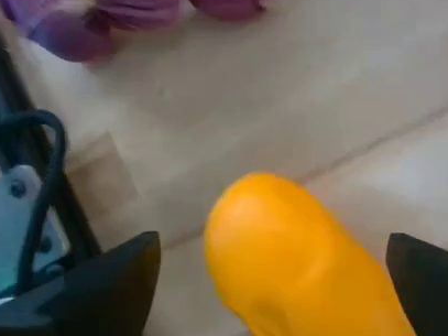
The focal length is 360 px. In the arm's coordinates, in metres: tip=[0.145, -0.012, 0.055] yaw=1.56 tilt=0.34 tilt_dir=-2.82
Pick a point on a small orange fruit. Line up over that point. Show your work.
Small orange fruit: at (312, 275)
Going straight down, the gripper lands at: (277, 233)
Error right in the image: about 0.013 m
Error up in the image: about -0.016 m
Image right, in the arm's axes = (cos(yaw), sin(yaw)) = (cos(1.56), sin(1.56)) = (0.011, 1.000)
Image up, in the arm's axes = (-sin(yaw), cos(yaw)) = (-1.000, 0.011)
Move = error right * image right + error up * image up = 0.013 * (0.011, 1.000) + (-0.016) * (-1.000, 0.011) = (0.016, 0.013) m
Target = tip + move = (0.145, -0.012) + (0.016, 0.013) = (0.161, 0.001) m
Length of the move = sqrt(0.016^2 + 0.013^2) = 0.021 m
Lined up already (within 0.02 m)? 0.021 >= 0.02, so no
